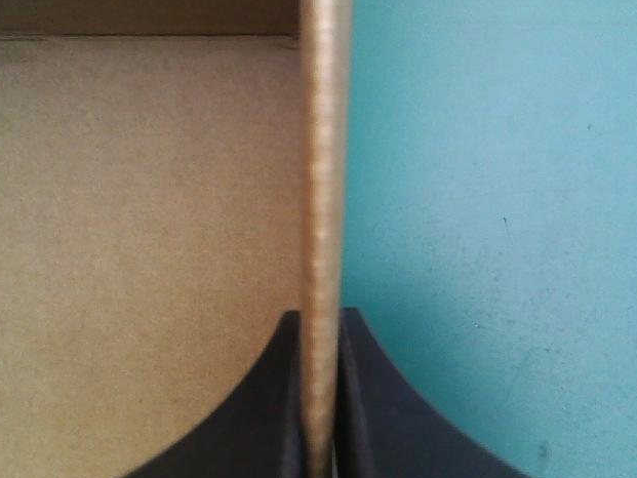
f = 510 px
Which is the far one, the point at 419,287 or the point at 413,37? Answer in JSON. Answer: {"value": "point at 413,37"}
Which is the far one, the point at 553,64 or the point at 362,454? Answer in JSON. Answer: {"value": "point at 553,64"}
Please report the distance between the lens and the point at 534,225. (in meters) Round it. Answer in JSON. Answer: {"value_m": 0.35}
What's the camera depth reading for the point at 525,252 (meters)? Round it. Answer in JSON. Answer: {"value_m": 0.35}
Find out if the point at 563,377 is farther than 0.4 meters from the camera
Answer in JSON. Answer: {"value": false}
